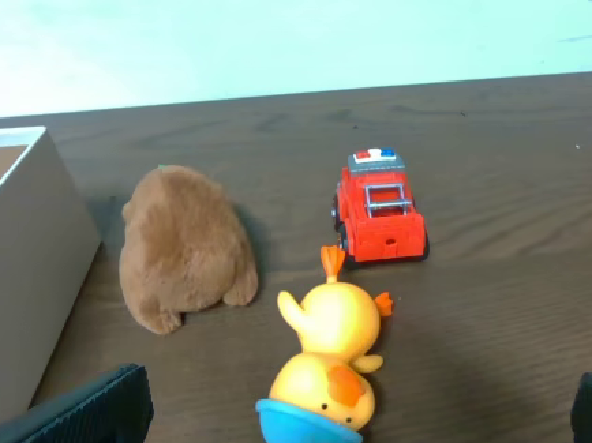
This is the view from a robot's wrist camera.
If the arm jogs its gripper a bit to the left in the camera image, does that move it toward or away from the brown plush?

Toward

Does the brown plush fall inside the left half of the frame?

Yes

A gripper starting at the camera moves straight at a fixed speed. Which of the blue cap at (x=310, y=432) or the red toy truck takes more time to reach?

The red toy truck

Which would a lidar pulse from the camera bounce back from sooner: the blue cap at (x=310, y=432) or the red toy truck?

The blue cap

